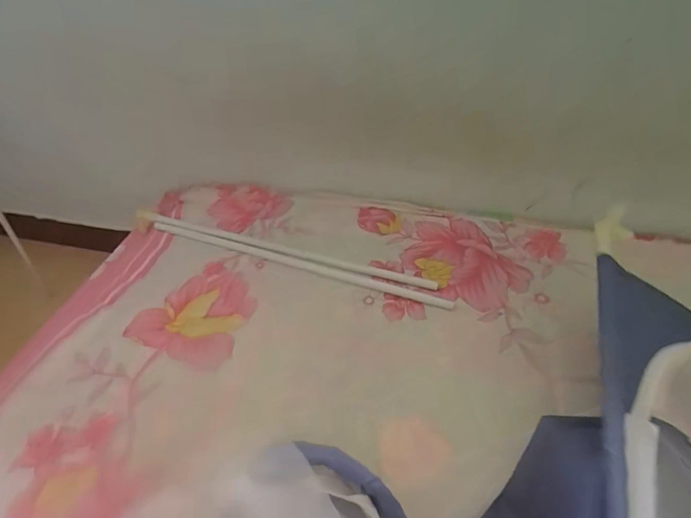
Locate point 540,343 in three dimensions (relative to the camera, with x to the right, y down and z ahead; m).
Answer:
(0.289, 0.125, 0.585)

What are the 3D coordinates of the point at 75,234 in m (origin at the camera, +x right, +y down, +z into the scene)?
(-0.833, -0.075, 1.218)

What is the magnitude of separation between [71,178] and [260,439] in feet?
3.163

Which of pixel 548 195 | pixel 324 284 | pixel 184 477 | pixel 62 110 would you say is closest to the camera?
pixel 184 477

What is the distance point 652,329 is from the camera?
443 mm

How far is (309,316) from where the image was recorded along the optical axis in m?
0.624

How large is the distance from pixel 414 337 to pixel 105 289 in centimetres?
54.4

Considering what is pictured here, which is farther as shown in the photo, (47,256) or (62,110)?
(47,256)

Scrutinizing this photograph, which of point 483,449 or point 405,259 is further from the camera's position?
point 405,259

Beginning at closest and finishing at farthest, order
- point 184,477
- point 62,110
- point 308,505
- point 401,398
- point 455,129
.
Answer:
point 308,505 < point 184,477 < point 401,398 < point 455,129 < point 62,110

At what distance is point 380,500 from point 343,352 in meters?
0.218

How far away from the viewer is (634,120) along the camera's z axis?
670 millimetres

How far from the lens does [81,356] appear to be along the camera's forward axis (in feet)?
1.927

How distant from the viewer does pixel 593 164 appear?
2.360 feet

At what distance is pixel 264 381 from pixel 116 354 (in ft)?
0.757

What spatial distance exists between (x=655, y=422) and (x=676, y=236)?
56.5 centimetres

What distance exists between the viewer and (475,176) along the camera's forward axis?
726 mm

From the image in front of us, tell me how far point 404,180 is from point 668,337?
45.6 cm

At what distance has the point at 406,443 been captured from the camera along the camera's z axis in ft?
1.579

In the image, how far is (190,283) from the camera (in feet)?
2.223

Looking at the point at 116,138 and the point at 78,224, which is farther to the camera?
the point at 78,224

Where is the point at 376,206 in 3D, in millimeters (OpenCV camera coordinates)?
(62, -107, 798)

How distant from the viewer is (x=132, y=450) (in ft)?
1.572
